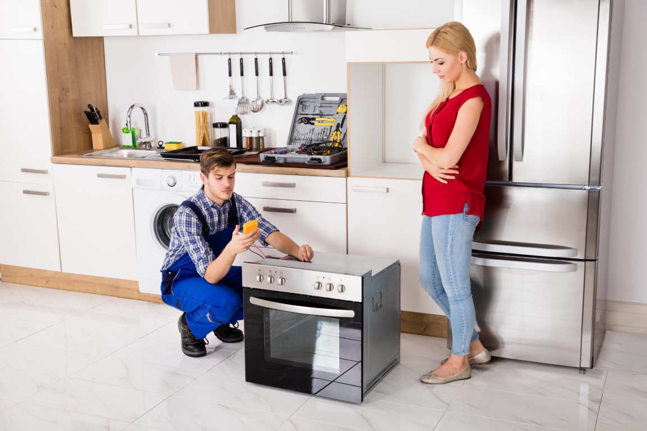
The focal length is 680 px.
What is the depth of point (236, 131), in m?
4.012
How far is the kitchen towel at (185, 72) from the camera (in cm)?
414.1
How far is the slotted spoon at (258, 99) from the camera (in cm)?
398.2
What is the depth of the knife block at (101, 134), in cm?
426.6
